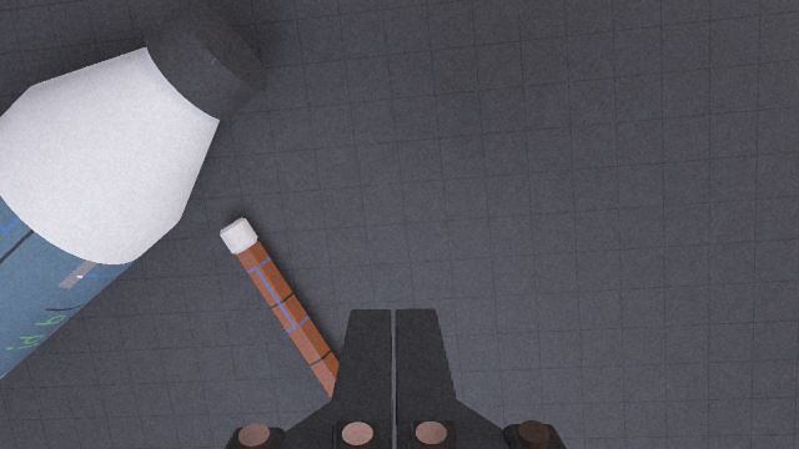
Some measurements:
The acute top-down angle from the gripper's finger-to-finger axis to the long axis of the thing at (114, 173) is 40°.
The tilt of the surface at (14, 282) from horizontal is 28°.
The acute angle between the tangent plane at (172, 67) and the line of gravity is 85°.
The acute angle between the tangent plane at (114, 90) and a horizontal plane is 33°.
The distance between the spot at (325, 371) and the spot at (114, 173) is 4 inches.
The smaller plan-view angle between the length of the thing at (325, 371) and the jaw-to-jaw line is 59°.
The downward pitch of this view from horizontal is 73°.
